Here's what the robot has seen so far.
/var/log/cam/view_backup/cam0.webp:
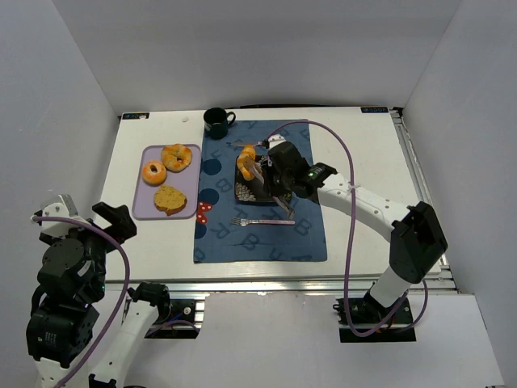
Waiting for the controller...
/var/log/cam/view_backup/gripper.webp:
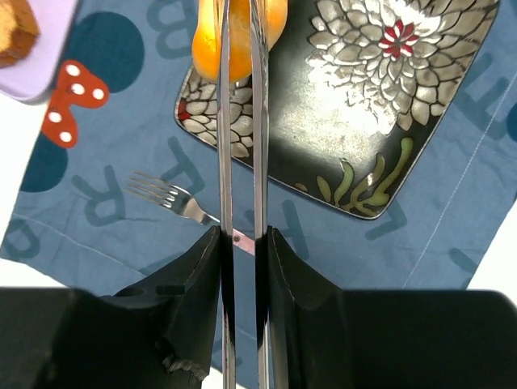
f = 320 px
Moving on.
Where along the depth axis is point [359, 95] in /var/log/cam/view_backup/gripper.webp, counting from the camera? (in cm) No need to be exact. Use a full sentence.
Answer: From the look of it, point [359, 95] in /var/log/cam/view_backup/gripper.webp is 26 cm from the camera.
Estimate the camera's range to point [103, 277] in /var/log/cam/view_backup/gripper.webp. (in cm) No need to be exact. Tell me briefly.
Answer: The camera is separated from point [103, 277] in /var/log/cam/view_backup/gripper.webp by 32 cm.
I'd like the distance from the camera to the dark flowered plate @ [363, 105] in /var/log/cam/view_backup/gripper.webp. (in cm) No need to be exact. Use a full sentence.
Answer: The camera sees the dark flowered plate @ [363, 105] in /var/log/cam/view_backup/gripper.webp at a depth of 26 cm.
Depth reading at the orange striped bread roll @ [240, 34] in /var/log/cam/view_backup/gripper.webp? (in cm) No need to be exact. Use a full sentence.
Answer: The orange striped bread roll @ [240, 34] in /var/log/cam/view_backup/gripper.webp lies at roughly 16 cm from the camera.
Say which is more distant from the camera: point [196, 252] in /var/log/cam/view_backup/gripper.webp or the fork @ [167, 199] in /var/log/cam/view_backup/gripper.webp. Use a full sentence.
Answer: Looking at point [196, 252] in /var/log/cam/view_backup/gripper.webp and the fork @ [167, 199] in /var/log/cam/view_backup/gripper.webp, the one further back is the fork @ [167, 199] in /var/log/cam/view_backup/gripper.webp.
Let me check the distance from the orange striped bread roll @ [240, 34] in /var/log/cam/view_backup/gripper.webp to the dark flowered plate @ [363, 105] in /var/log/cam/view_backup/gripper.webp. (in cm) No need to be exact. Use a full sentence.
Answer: The orange striped bread roll @ [240, 34] in /var/log/cam/view_backup/gripper.webp and the dark flowered plate @ [363, 105] in /var/log/cam/view_backup/gripper.webp sit about 13 cm from each other.
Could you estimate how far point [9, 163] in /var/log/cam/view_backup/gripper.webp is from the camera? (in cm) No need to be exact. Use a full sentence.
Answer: In camera coordinates, point [9, 163] in /var/log/cam/view_backup/gripper.webp has a depth of 32 cm.
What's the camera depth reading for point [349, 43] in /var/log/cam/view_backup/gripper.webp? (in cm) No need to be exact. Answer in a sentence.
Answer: The distance from the camera to point [349, 43] in /var/log/cam/view_backup/gripper.webp comes out to 25 cm.
